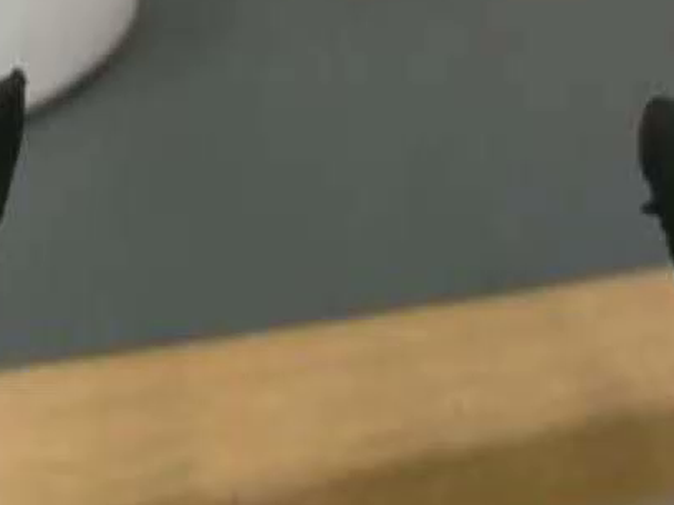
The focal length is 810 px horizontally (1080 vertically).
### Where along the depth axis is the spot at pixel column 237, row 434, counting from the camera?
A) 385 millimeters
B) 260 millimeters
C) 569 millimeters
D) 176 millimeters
D

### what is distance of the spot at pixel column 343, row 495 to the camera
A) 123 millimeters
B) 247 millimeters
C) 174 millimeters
C

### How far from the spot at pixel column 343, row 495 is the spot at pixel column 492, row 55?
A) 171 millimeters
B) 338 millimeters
A

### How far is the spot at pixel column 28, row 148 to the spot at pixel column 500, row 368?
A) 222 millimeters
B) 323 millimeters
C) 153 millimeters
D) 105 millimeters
C

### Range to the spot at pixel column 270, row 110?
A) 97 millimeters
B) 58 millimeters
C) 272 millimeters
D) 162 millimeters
C

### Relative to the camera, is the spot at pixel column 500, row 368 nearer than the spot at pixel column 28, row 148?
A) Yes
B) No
A

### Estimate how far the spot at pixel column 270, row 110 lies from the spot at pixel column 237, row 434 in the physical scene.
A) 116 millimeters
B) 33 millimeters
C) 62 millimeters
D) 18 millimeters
A

